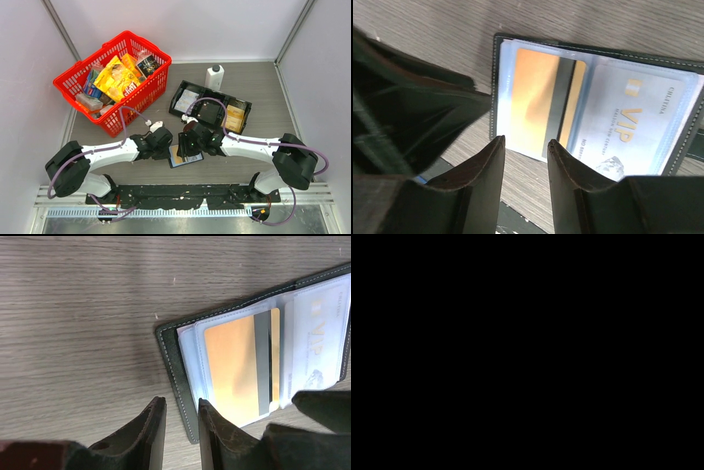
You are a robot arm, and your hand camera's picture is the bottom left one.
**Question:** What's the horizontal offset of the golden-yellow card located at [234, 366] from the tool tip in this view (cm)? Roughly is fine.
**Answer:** My estimate is 4 cm to the right.

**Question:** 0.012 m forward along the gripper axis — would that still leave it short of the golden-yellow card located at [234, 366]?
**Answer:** yes

